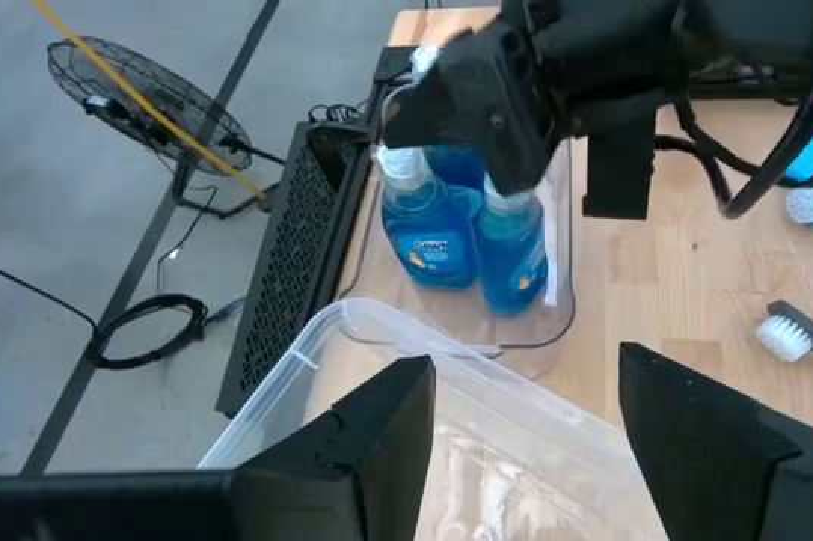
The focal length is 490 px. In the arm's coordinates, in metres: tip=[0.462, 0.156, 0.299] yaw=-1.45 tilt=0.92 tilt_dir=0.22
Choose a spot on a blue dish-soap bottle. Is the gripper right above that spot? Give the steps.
Blue dish-soap bottle: pixel (427, 225)
Going straight down, the gripper lands at: (543, 516)
Gap right in the picture ≈ -0.073 m
Gap up in the picture ≈ 0.190 m
Picture right, in the arm's axes = (cos(yaw), sin(yaw)) = (cos(-1.45), sin(-1.45)) = (0.121, -0.993)
Picture up, in the arm's axes = (-sin(yaw), cos(yaw)) = (0.993, 0.121)
Move = gap right × picture right + gap up × picture up = -0.073 × (0.121, -0.993) + 0.190 × (0.993, 0.121) = (0.180, 0.095) m
New position = tip + move = (0.462, 0.156) + (0.180, 0.095) = (0.642, 0.251) m
Length of the move = √(0.180² + 0.095²) = 0.204 m
Lined up (within 0.02 m)? 0.204 ≥ 0.02, so no
